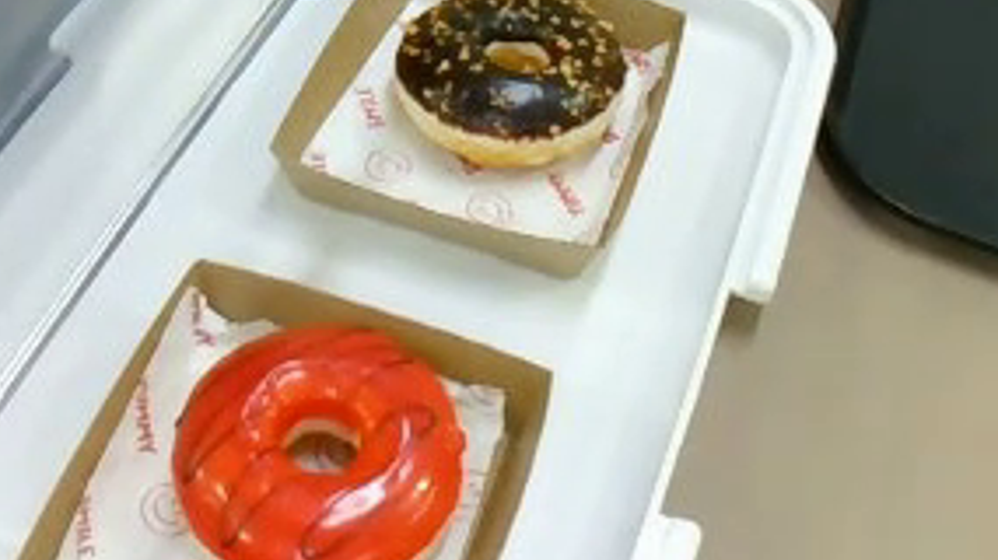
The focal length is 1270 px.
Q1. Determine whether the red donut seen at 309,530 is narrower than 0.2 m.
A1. Yep.

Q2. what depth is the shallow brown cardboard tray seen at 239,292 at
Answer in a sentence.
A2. The camera is 0.432 m from the shallow brown cardboard tray seen at 239,292.

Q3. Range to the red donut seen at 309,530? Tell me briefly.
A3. Somewhere near 0.367 m.

